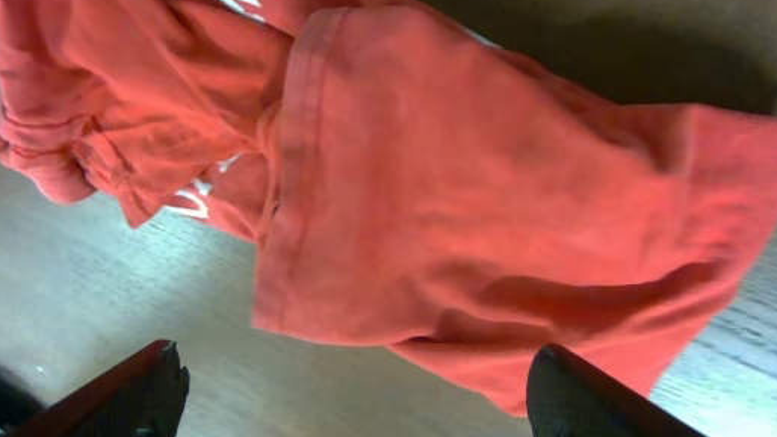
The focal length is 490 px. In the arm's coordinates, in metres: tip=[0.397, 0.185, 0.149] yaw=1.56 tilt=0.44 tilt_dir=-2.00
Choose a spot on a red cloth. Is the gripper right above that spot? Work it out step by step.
Red cloth: at (486, 213)
Spot straight below the gripper: (465, 213)
Error right in the image ≈ 0.007 m
Error up in the image ≈ 0.001 m
Image right, in the arm's axes = (cos(yaw), sin(yaw)) = (cos(1.56), sin(1.56)) = (0.011, 1.000)
Image up, in the arm's axes = (-sin(yaw), cos(yaw)) = (-1.000, 0.011)
Move = error right * image right + error up * image up = 0.007 * (0.011, 1.000) + 0.001 * (-1.000, 0.011) = (-0.001, 0.007) m
Target = tip + move = (0.397, 0.185) + (-0.001, 0.007) = (0.396, 0.192) m
Distance to move = sqrt((-0.001)^2 + 0.007^2) = 0.007 m
Lined up (within 0.02 m)? 0.007 < 0.02, so yes
